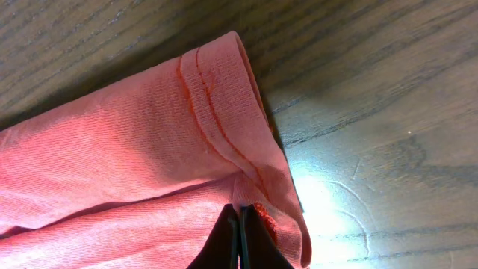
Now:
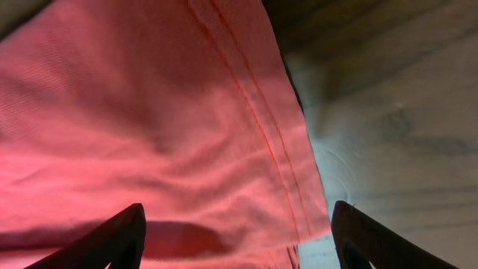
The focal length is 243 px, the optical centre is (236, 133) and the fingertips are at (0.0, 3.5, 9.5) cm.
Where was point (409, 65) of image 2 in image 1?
[412, 90]
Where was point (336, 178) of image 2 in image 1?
[350, 213]
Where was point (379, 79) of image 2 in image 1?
[383, 105]
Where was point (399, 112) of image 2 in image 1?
[411, 138]
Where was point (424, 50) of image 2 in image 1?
[425, 75]
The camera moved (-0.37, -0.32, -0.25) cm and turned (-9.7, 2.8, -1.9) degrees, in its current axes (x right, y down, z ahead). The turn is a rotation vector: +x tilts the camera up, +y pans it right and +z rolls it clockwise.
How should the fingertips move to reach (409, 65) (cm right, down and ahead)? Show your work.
In image 1: (412, 90)
Lens distortion: small
Without the rotation = (412, 90) rotated by (9.7, -2.8, 1.9) degrees = (403, 54)
Parallax in y = 54 - 65 = -11 px
Pixels from centre = 54 - 133 = -79 px
Depth = (focal length · move down - pixels from centre · move ahead) / parallax = (243 · (-0.32) - (-79) · (-0.25)) / (-11) = (-77.76 - 19.75) / (-11) = -97.51 / (-11) = 8.9 cm
Right of the camera = (x - centre x) · depth / focal length = (409 - 236) · 8.9 / 243 = 6.3 cm
Down from the camera = (y - centre y) · depth / focal length = (65 - 133) · 8.9 / 243 = -2.5 cm
Offset = (right, down, depth) - fingertips = (6.3, -2.5, 8.9) - (0.0, 3.5, 9.5) = (6.3, -6.0, -0.6) cm
Between the fingers? no
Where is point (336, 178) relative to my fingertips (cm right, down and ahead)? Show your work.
In image 1: (350, 213)
Lens distortion: small
Without the rotation = (350, 213) rotated by (9.7, -2.8, 1.9) degrees = (330, 172)
Parallax in x = 330 - 336 = -6 px, too small to triangulate
Depth ≈ 12.4 cm
Right of the camera = (x - centre x) · depth / focal length = (336 - 236) · 12.4 / 243 = 5.1 cm
Down from the camera = (y - centre y) · depth / focal length = (178 - 133) · 12.4 / 243 = 2.3 cm
Offset = (right, down, depth) - fingertips = (5.1, 2.3, 12.4) - (0.0, 3.5, 9.5) = (5.1, -1.2, 2.9) cm
Between the fingers? no
